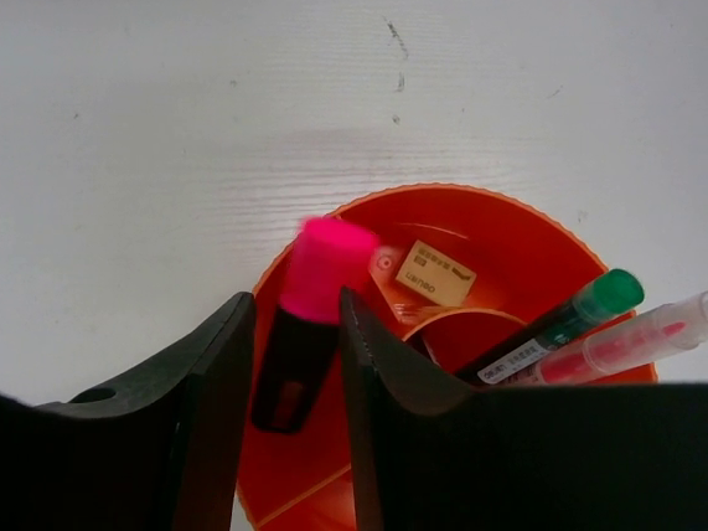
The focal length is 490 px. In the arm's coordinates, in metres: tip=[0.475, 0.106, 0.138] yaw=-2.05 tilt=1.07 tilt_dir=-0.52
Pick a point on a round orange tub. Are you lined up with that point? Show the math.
Round orange tub: at (530, 262)
Going straight down, the gripper lands at: (295, 303)
Offset right in the picture ≈ 0.095 m
Offset up in the picture ≈ 0.017 m
Picture right, in the arm's axes = (cos(yaw), sin(yaw)) = (cos(-2.05), sin(-2.05)) = (-0.461, -0.887)
Picture up, in the arm's axes = (-sin(yaw), cos(yaw)) = (0.887, -0.461)
Move = offset right × picture right + offset up × picture up = 0.095 × (-0.461, -0.887) + 0.017 × (0.887, -0.461) = (-0.029, -0.092) m
New position = tip + move = (0.475, 0.106) + (-0.029, -0.092) = (0.446, 0.014) m
Length of the move = √((-0.029)² + (-0.092)²) = 0.096 m
Lined up (within 0.02 m)? 0.096 ≥ 0.02, so no
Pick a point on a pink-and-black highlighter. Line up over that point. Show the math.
Pink-and-black highlighter: at (334, 249)
Going straight down, the gripper lands at: (295, 303)
Offset right in the picture ≈ 0.012 m
Offset up in the picture ≈ 0.015 m
Picture right, in the arm's axes = (cos(yaw), sin(yaw)) = (cos(-2.05), sin(-2.05)) = (-0.461, -0.887)
Picture up, in the arm's axes = (-sin(yaw), cos(yaw)) = (0.887, -0.461)
Move = offset right × picture right + offset up × picture up = 0.012 × (-0.461, -0.887) + 0.015 × (0.887, -0.461) = (0.008, -0.018) m
New position = tip + move = (0.475, 0.106) + (0.008, -0.018) = (0.483, 0.088) m
Length of the move = √(0.008² + (-0.018)²) = 0.01970 m
Already lined up (within 0.02 m)? 0.01970 < 0.02, so yes
